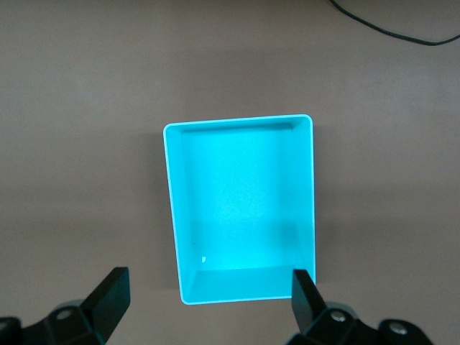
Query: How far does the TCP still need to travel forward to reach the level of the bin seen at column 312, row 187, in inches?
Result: 11.9
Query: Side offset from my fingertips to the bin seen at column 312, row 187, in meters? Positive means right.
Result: +0.148
